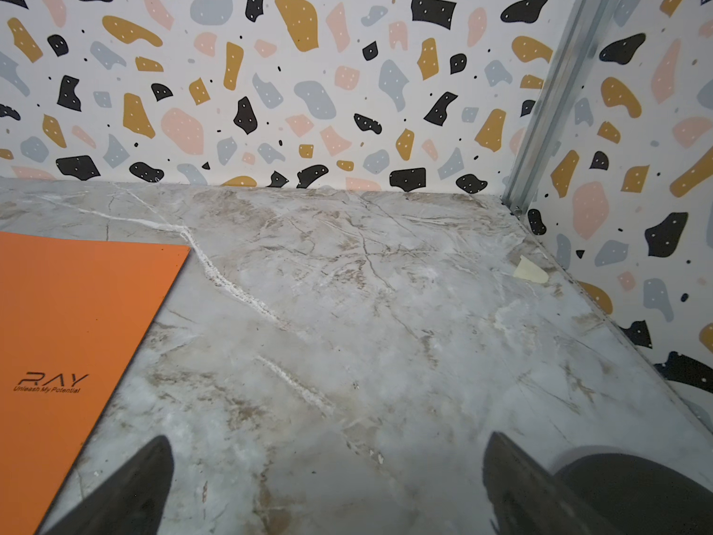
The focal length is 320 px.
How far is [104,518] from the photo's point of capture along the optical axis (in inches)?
2.43

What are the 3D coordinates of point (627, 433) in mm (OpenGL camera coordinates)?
(172, -100, -219)

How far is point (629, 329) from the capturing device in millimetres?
351

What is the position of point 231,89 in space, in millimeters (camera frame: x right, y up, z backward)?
(-165, 218, -403)

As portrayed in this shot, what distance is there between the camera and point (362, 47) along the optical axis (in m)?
0.391

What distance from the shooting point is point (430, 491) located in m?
0.177

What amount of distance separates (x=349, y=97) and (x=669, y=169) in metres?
0.338

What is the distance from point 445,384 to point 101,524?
0.206 m

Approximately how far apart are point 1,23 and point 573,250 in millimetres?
739

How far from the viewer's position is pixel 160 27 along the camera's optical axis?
0.363 metres

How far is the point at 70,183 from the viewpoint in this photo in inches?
15.78

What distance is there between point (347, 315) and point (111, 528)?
211 mm

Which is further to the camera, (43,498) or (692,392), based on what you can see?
(692,392)

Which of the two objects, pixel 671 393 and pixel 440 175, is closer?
pixel 671 393

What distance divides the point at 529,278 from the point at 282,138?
34.7 cm

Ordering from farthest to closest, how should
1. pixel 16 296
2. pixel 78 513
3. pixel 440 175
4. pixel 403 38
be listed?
pixel 440 175 > pixel 403 38 > pixel 16 296 > pixel 78 513

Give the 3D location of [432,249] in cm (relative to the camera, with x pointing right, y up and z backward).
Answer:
(8.2, 1.9, -35.8)

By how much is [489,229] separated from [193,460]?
368 mm

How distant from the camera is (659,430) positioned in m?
0.223

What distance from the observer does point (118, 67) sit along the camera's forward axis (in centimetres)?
38.0

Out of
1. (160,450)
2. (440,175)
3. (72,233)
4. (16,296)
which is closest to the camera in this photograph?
(160,450)

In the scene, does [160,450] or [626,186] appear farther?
[626,186]

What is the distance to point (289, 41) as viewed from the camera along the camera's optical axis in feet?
1.251
